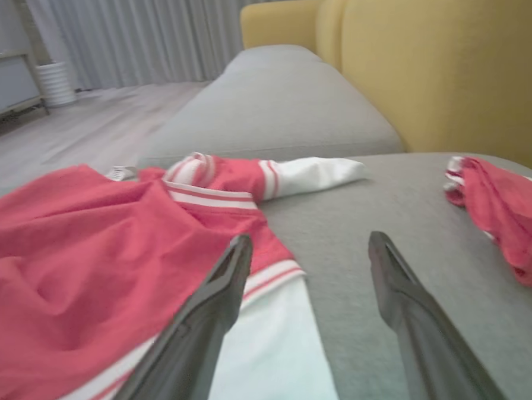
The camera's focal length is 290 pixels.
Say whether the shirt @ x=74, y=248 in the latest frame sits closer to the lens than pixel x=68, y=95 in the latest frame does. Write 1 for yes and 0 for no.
1
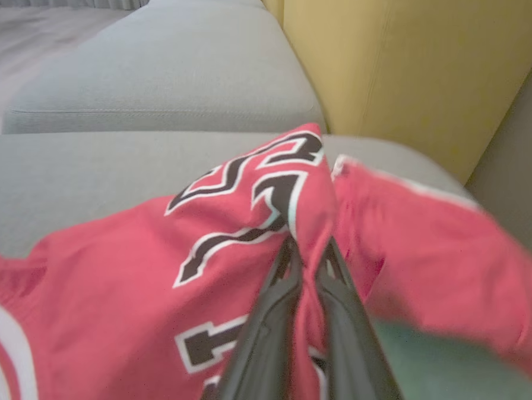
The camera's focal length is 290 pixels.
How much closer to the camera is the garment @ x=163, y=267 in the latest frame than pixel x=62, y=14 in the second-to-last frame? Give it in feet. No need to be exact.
10 feet
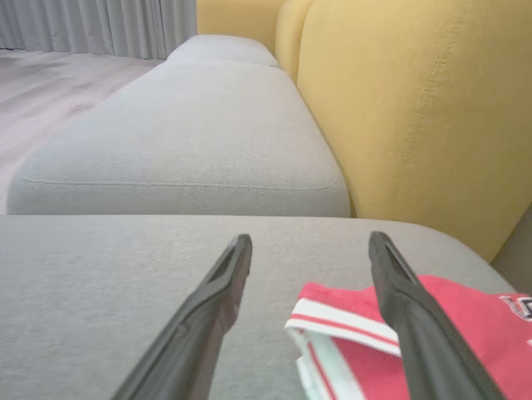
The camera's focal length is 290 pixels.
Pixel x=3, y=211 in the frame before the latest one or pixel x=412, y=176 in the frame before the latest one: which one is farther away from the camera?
Pixel x=412, y=176 in the frame before the latest one
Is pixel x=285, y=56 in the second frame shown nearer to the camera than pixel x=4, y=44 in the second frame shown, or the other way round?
Pixel x=285, y=56 in the second frame shown
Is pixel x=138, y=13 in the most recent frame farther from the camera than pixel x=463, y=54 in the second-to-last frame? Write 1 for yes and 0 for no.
1
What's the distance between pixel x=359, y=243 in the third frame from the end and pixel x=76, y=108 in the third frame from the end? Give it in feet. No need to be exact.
Approx. 10 feet
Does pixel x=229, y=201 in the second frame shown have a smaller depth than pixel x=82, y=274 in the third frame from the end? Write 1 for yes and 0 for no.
1
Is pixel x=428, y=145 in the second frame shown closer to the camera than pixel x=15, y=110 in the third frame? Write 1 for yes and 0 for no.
1
